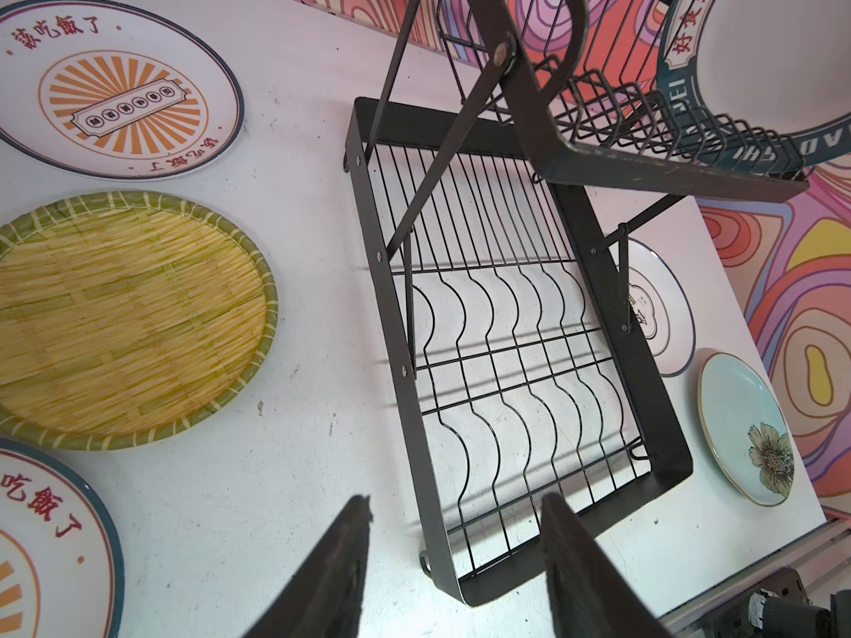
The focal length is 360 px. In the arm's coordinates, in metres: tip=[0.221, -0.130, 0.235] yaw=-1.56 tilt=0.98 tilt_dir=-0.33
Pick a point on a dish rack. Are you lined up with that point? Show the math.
Dish rack: pixel (535, 406)
Going straight down, the gripper lands at: (324, 502)
Error right in the image ≈ 0.204 m
Error up in the image ≈ 0.083 m
Image right, in the arm's axes = (cos(yaw), sin(yaw)) = (cos(-1.56), sin(-1.56)) = (0.011, -1.000)
Image up, in the arm's axes = (-sin(yaw), cos(yaw)) = (1.000, 0.011)
Move = error right * image right + error up * image up = 0.204 * (0.011, -1.000) + 0.083 * (1.000, 0.011) = (0.085, -0.203) m
New position = tip + move = (0.221, -0.130) + (0.085, -0.203) = (0.306, -0.333) m
Length of the move = sqrt(0.085^2 + (-0.203)^2) = 0.220 m
Lined up (within 0.02 m)? 0.220 >= 0.02, so no
